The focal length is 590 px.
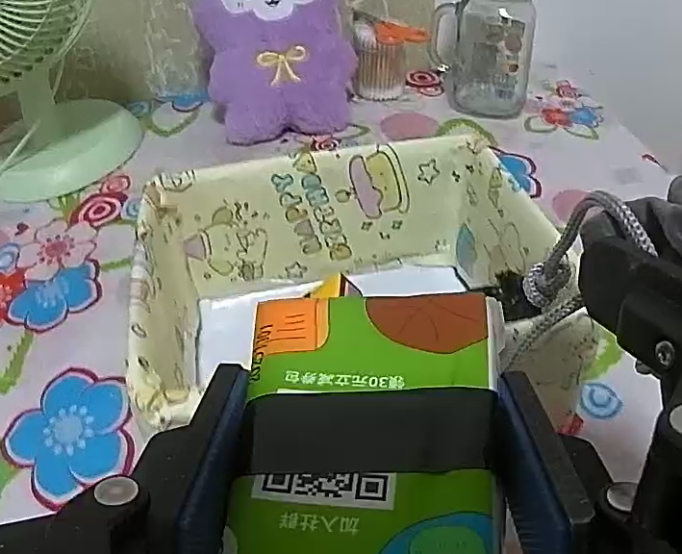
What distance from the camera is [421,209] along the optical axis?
0.353 m

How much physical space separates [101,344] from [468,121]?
394 mm

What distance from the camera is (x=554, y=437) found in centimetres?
8.9

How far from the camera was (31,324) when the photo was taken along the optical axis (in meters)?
0.363

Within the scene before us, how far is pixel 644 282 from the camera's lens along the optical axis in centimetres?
10.2

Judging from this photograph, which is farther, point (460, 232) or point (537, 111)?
point (537, 111)

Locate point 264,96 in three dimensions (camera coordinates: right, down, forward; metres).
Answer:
(-0.069, -0.158, 0.502)

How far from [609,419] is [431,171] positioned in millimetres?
176

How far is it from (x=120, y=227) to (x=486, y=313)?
1.265 ft

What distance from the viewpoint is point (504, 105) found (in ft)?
1.789

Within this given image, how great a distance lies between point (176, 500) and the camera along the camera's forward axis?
0.251ft

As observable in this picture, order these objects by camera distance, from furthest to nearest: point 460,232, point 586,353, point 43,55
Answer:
1. point 43,55
2. point 460,232
3. point 586,353

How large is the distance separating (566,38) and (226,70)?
430 mm

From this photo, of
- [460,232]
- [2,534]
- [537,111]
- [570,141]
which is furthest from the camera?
[537,111]

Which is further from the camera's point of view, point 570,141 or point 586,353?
point 570,141

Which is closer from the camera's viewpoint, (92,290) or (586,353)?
(586,353)

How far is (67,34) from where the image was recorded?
396 millimetres

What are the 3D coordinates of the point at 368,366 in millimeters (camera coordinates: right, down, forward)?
(5, 17, 112)

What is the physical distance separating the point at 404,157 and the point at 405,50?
0.343 meters

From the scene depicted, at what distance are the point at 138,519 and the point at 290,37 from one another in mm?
485

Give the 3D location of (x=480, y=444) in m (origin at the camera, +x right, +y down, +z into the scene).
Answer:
(0.024, 0.029, 0.097)

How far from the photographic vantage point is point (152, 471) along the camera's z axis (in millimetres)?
84

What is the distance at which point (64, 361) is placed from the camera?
342 mm
